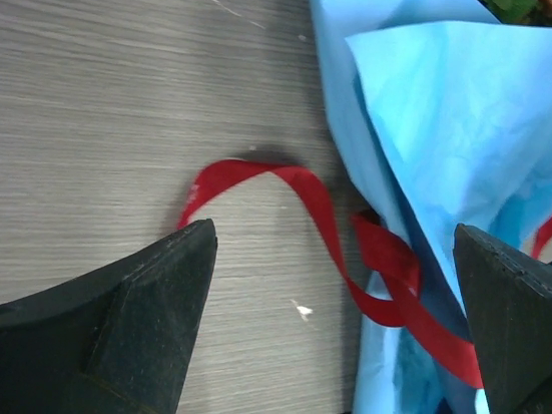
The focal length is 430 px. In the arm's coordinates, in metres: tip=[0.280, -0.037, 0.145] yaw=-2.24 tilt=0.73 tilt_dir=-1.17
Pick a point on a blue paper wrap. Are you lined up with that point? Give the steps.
Blue paper wrap: at (477, 103)
Going straight down, the gripper lands at: (249, 155)
Error right in the image ≈ 0.106 m
Error up in the image ≈ 0.034 m
Image right, in the arm's axes = (cos(yaw), sin(yaw)) = (cos(-2.24), sin(-2.24)) = (-0.620, -0.784)
Image up, in the arm's axes = (-sin(yaw), cos(yaw)) = (0.784, -0.620)
Move = error right · image right + error up · image up = 0.106 · (-0.620, -0.784) + 0.034 · (0.784, -0.620) = (-0.039, -0.104) m
New position = tip + move = (0.280, -0.037) + (-0.039, -0.104) = (0.241, -0.141) m
Length of the move = √((-0.039)² + (-0.104)²) = 0.111 m
Lined up (within 0.02 m)? 0.111 ≥ 0.02, so no
